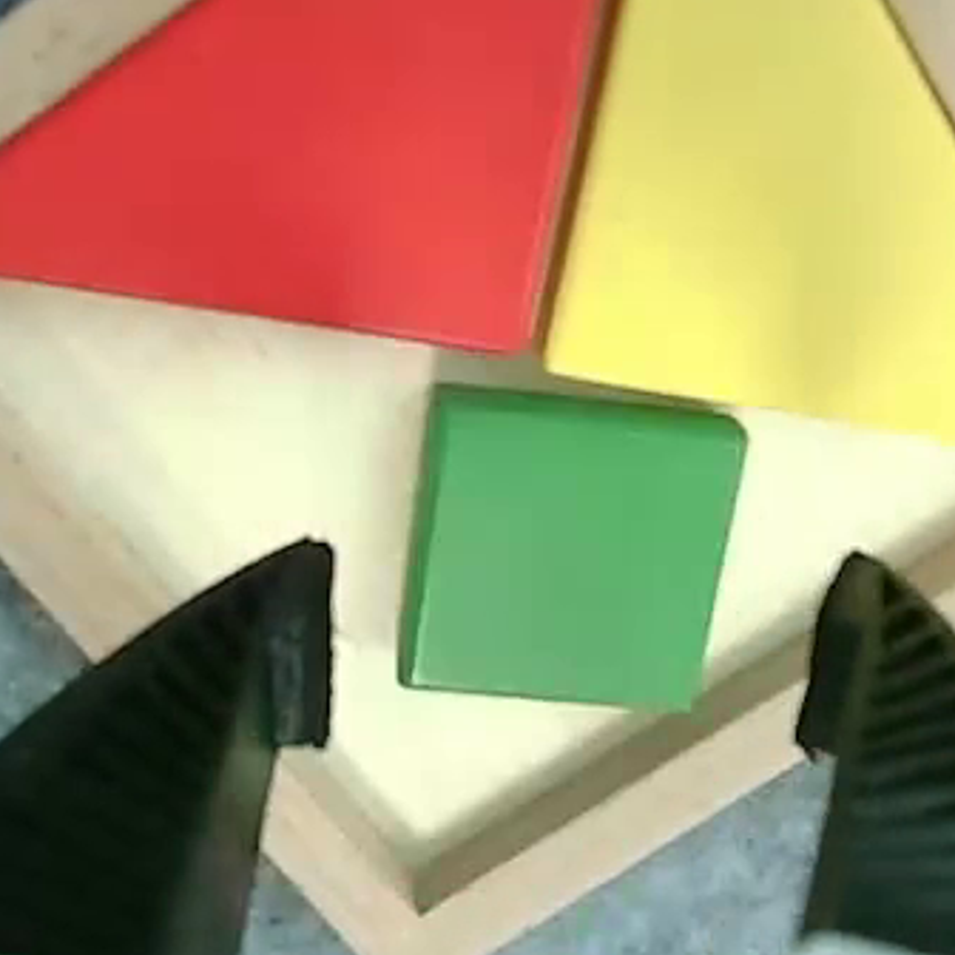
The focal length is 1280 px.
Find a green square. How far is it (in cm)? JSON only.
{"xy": [572, 547], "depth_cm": 14.1}
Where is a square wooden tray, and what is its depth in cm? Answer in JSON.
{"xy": [58, 541], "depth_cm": 14.1}
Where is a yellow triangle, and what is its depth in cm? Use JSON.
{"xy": [780, 200], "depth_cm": 13.3}
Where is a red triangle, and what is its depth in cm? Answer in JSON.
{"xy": [342, 115], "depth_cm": 12.8}
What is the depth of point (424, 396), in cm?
14.4
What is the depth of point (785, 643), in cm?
15.5
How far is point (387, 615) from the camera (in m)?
0.15
